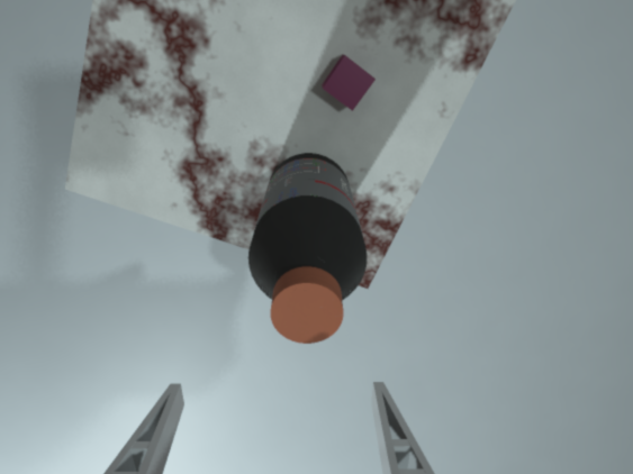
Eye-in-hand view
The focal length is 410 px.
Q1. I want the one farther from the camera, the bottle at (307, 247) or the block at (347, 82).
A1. the block

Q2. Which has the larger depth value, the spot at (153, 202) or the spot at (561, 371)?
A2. the spot at (561, 371)

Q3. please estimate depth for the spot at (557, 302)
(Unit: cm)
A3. 34.8 cm

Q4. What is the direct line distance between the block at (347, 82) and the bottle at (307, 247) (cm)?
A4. 12.0 cm

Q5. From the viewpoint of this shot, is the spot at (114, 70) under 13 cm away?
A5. no

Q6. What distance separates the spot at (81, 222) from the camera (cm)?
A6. 31.2 cm

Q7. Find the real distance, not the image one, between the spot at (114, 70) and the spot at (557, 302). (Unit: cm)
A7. 37.9 cm

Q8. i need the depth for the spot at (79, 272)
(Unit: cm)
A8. 33.1 cm

